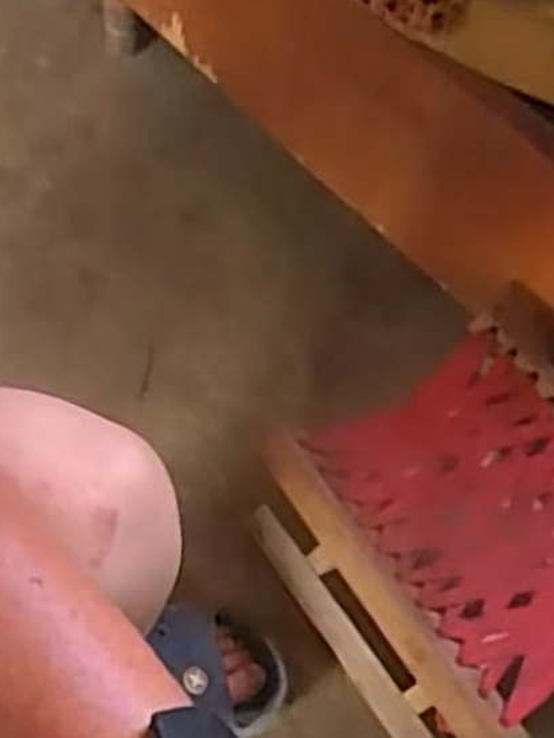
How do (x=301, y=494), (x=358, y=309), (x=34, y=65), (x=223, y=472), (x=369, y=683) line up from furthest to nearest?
(x=34, y=65) → (x=358, y=309) → (x=223, y=472) → (x=369, y=683) → (x=301, y=494)

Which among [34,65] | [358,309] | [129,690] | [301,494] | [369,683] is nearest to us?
[129,690]

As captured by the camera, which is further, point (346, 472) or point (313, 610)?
point (313, 610)

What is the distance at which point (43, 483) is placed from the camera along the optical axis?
0.398 m

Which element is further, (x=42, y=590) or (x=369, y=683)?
(x=369, y=683)

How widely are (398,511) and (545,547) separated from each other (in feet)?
0.358

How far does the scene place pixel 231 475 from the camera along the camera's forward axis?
0.951 meters

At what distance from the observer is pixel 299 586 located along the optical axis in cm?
88.6

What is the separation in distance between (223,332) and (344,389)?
136 millimetres

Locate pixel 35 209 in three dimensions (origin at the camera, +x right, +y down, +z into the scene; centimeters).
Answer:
(-25.5, -16.6, 110.8)

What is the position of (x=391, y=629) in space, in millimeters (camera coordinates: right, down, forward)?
(82, 185, 725)

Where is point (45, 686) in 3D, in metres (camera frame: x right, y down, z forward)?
(-0.075, 0.103, 0.322)

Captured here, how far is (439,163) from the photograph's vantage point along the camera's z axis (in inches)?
33.71

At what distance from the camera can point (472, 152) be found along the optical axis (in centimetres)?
82.1

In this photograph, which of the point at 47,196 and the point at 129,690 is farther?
the point at 47,196

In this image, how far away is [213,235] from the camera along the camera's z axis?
3.659 feet

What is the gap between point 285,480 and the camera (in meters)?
0.779

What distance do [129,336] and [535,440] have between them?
425mm

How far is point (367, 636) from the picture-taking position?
863mm

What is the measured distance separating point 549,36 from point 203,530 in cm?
48.0

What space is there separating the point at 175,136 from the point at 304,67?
288mm

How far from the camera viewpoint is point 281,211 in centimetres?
113.6

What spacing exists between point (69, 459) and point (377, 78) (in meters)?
0.550
